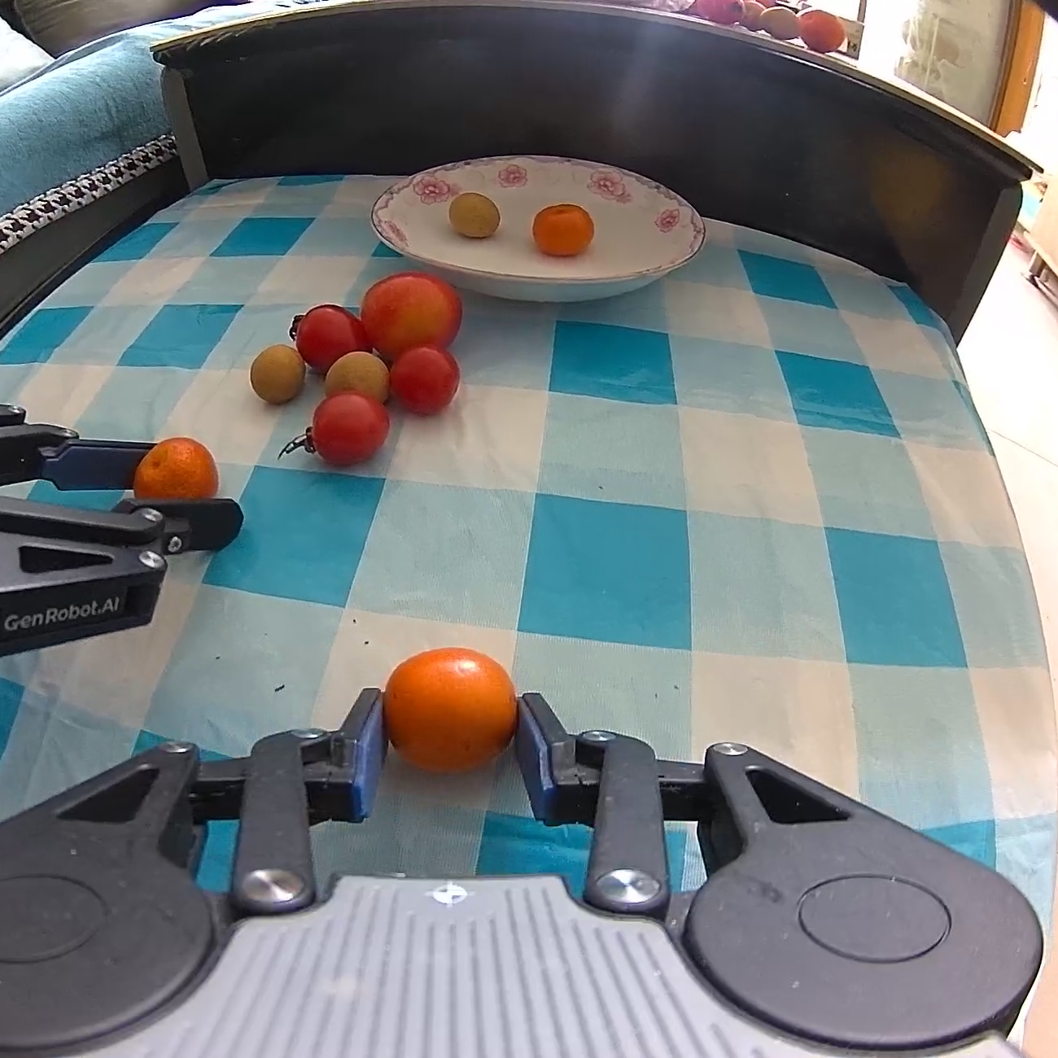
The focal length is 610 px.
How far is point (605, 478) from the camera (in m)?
0.224
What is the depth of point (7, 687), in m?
0.184
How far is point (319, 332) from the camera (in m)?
0.249
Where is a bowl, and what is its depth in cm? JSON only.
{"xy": [648, 233], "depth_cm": 31.0}
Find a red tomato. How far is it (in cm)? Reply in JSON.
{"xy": [422, 376], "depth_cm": 23.4}
